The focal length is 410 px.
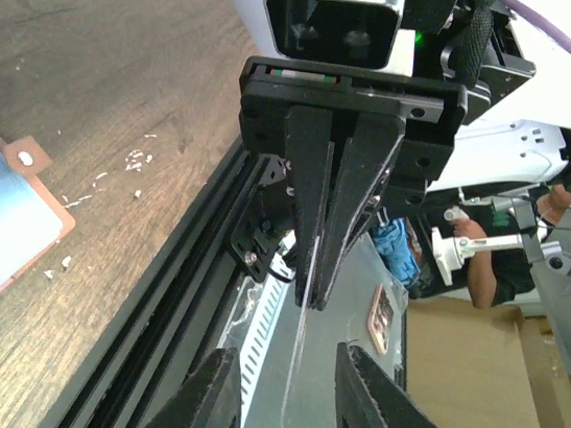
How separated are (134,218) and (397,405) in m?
0.32

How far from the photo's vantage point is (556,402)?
2.80m

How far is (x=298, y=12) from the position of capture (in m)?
0.13

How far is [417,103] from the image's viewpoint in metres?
0.17

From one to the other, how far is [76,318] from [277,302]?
0.837 ft

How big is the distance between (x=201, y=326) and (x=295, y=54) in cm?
28.3

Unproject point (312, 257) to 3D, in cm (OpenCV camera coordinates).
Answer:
(1.1, 1.7, 15.8)

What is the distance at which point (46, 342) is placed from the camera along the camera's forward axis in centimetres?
25.2

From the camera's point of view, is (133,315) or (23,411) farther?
(133,315)

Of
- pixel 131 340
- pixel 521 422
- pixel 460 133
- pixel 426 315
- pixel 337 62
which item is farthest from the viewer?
pixel 426 315

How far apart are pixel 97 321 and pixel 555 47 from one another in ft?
1.23

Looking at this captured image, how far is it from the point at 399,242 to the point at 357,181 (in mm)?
765

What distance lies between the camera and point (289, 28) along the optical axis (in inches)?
5.48

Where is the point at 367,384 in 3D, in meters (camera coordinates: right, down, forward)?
(0.014, 0.030, 0.071)

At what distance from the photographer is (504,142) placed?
0.40m

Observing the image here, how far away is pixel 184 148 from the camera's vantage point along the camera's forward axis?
0.43 metres

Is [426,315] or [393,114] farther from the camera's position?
[426,315]

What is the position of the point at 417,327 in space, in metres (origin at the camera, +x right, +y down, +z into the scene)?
(1.115, 0.960, 3.435)

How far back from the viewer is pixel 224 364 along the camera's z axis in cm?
8.0

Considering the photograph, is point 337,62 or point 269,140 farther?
point 269,140

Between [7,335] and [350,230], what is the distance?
0.696 ft

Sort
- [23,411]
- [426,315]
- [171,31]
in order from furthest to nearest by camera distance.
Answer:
[426,315]
[171,31]
[23,411]

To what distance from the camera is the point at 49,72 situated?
31.0cm
